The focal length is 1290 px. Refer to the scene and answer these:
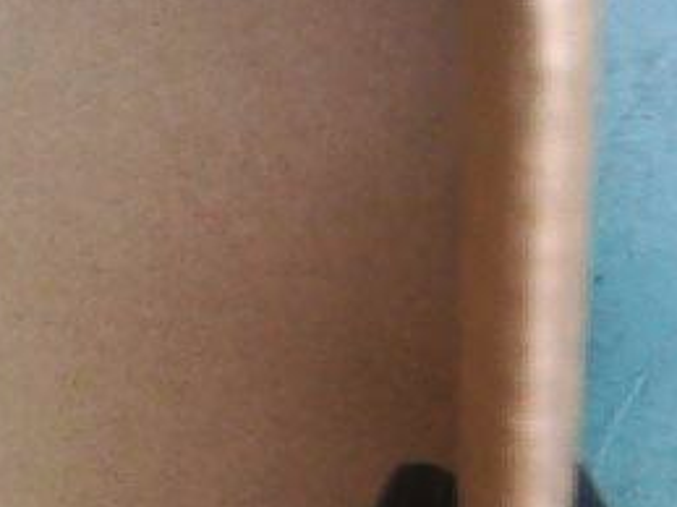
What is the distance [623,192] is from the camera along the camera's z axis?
209mm

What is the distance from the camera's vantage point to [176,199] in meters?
0.19

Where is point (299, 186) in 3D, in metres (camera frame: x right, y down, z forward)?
(-0.006, -0.010, 0.186)

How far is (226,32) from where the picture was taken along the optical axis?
0.601 ft

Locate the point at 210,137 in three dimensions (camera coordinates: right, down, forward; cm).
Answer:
(-1.8, -1.7, 18.6)

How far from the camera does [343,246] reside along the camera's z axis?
0.19 m

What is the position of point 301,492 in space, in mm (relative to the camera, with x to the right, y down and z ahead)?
(-5, 36, 195)

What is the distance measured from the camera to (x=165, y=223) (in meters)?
0.19

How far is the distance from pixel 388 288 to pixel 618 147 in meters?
0.05

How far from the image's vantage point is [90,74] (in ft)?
0.61

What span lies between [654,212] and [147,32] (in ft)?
0.28

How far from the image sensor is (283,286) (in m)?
0.19

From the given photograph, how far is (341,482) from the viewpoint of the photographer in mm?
193

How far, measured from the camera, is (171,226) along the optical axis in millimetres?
189
